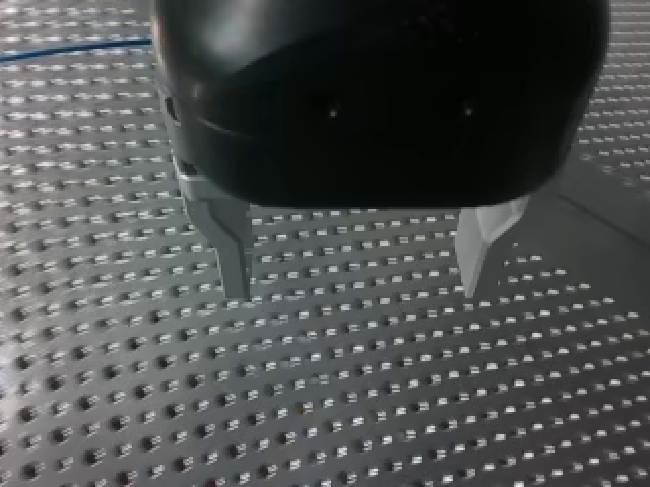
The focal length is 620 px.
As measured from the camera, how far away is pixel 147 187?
0.40 metres

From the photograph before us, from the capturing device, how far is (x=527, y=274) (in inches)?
17.38

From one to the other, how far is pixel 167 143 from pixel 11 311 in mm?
153

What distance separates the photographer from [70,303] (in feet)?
1.14

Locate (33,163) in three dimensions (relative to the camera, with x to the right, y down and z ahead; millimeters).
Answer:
(-183, -50, 387)

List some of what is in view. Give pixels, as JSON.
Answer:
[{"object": "cable", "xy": [15, 57]}]

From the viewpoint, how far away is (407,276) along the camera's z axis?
1.360 feet

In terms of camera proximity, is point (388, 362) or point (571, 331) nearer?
point (388, 362)

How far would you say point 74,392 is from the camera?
1.055 ft

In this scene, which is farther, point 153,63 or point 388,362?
point 153,63

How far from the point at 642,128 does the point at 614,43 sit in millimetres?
110

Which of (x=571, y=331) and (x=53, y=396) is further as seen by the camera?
(x=571, y=331)

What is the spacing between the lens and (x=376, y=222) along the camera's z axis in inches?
17.01

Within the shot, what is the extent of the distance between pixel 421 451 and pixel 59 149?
29.4 centimetres

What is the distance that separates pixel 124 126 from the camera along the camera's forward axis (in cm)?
42.0

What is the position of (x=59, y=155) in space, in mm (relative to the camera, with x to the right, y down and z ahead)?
(-170, -57, 394)

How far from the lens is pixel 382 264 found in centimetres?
41.7

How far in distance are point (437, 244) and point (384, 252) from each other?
41mm
